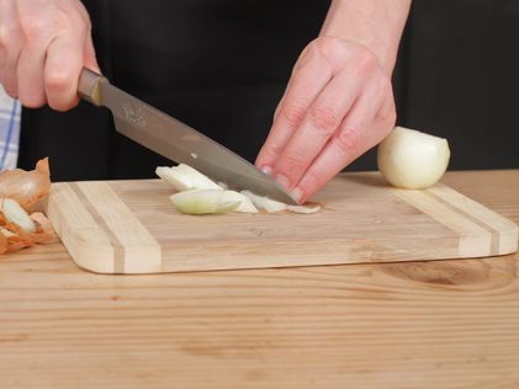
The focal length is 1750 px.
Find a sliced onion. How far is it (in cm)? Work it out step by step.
Position in the image: (412, 158)
Edge pixels: (377, 155), (448, 160)
Apparent span = √((448 − 377)² + (160 − 155)²) = 71 px
Physical span ≈ 5.7 cm
Depth = focal length × physical span / apparent span = 1750 × 5.7 / 71 = 140.5 cm
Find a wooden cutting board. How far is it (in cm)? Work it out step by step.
Position in the image: (265, 235)
Edge pixels: (54, 228), (517, 228)
Apparent span = 517 − 54 = 463 px
Physical span ≈ 34.2 cm
Depth = focal length × physical span / apparent span = 1750 × 34.2 / 463 = 129.3 cm
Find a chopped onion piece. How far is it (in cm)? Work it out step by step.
Position in the image: (206, 201)
Edge pixels: (171, 201), (241, 201)
Apparent span = 241 − 171 = 70 px
Physical span ≈ 5.2 cm
Depth = focal length × physical span / apparent span = 1750 × 5.2 / 70 = 130.0 cm
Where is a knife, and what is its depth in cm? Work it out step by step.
Position in the image: (175, 138)
Edge pixels: (79, 84), (294, 202)
Apparent span = √((294 − 79)² + (202 − 84)²) = 245 px
Physical span ≈ 19.3 cm
Depth = focal length × physical span / apparent span = 1750 × 19.3 / 245 = 137.9 cm
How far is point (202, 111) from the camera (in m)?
1.66
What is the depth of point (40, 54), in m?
1.39
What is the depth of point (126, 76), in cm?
163.3
